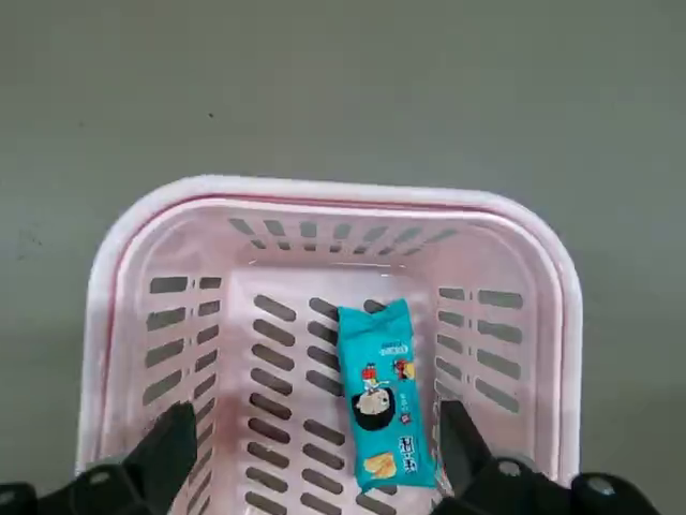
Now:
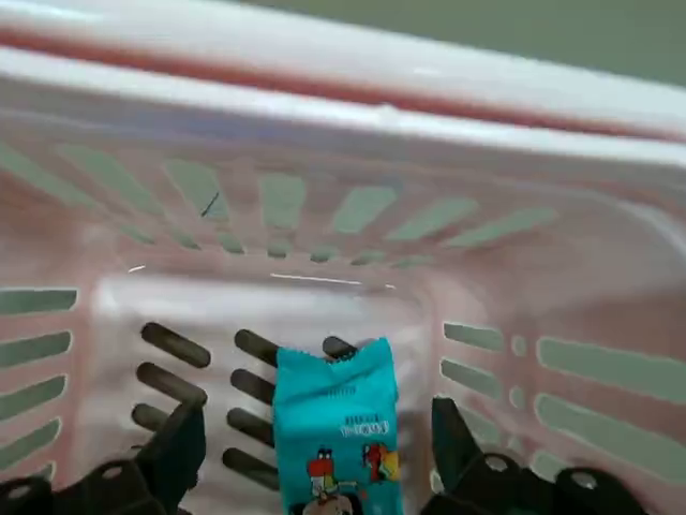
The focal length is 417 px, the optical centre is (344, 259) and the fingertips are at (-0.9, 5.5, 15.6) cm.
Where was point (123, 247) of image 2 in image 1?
[246, 251]
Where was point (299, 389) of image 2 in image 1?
[353, 329]
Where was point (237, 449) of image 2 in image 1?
[315, 370]
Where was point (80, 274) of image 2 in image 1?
[224, 268]
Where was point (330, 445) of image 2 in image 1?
[373, 360]
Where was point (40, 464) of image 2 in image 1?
[213, 371]
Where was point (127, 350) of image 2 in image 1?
[247, 311]
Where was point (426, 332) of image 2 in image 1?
[427, 293]
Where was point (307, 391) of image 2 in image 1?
[358, 330]
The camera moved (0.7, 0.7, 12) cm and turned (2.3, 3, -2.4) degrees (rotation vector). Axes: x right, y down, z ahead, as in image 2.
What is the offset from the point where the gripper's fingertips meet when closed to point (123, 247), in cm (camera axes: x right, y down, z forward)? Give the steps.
In image 1: (246, 251)
Lens distortion: small
Without the rotation = (246, 251) rotated by (-2.3, -3, 2.4) degrees = (223, 263)
Disparity in x = 223 - 123 = 100 px
Pixels from centre = 223 - 344 = -121 px
Depth = (focal length · move right - pixels from centre · move ahead) / disparity = (417 · 0.7 - (-121) · 12) / 100 = (291.9 - (-1452)) / 100 = 1743.9 / 100 = 17.4 cm
Right of the camera = (x - centre x) · depth / focal length = (123 - 344) · 17.4 / 417 = -9.2 cm
Down from the camera = (y - centre y) · depth / focal length = (247 - 259) · 17.4 / 417 = -0.5 cm
Offset = (right, down, depth) - fingertips = (-9.2, -0.5, 17.4) - (-0.9, 5.5, 15.6) = (-8.3, -6.0, 1.8) cm
If I closed now, would that point be between the fingertips? no
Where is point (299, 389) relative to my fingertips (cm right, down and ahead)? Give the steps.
In image 1: (353, 329)
Lens distortion: small
Without the rotation = (353, 329) rotated by (-2.3, -3, 2.4) degrees = (328, 346)
Disparity in y = 346 - 389 = -43 px
Pixels from centre = 346 - 259 = 87 px
Depth = (focal length · move down - pixels from centre · move ahead) / disparity = (417 · 0.7 - 87 · 12) / (-43) = (291.9 - 1044) / (-43) = -752.1 / (-43) = 17.5 cm
Right of the camera = (x - centre x) · depth / focal length = (299 - 344) · 17.5 / 417 = -1.9 cm
Down from the camera = (y - centre y) · depth / focal length = (389 - 259) · 17.5 / 417 = 5.5 cm
Offset = (right, down, depth) - fingertips = (-1.9, 5.5, 17.5) - (-0.9, 5.5, 15.6) = (-1.0, 0.0, 1.9) cm
If I closed now, would that point be between the fingertips? no
